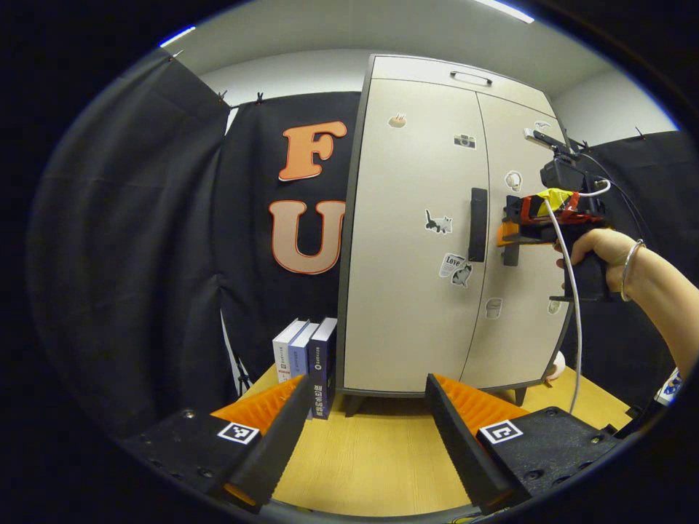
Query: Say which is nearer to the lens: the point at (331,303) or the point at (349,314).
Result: point at (349,314)
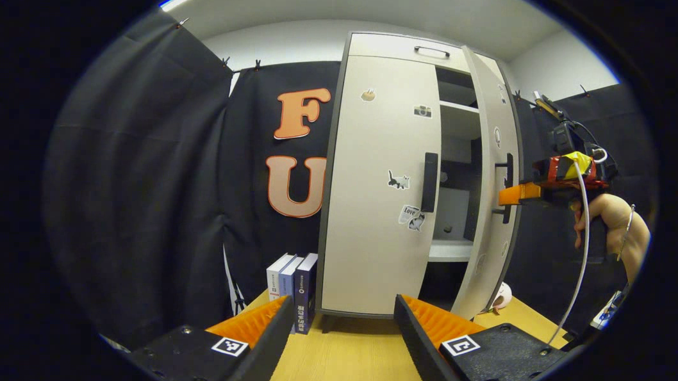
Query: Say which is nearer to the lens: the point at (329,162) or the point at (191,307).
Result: point at (329,162)
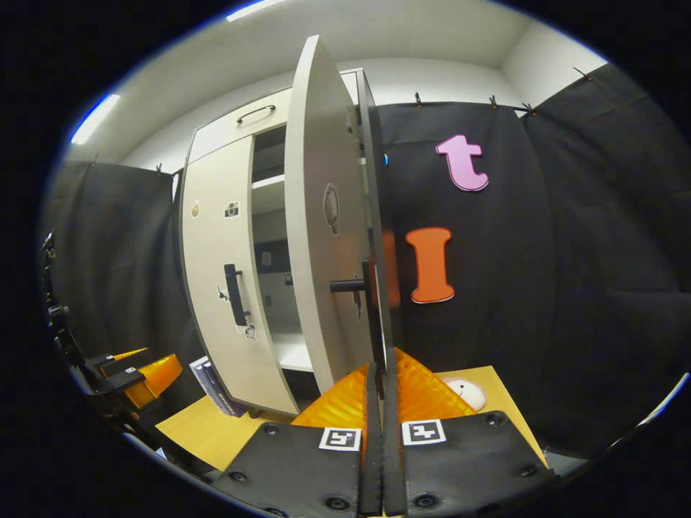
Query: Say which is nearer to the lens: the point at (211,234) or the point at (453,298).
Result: point at (211,234)
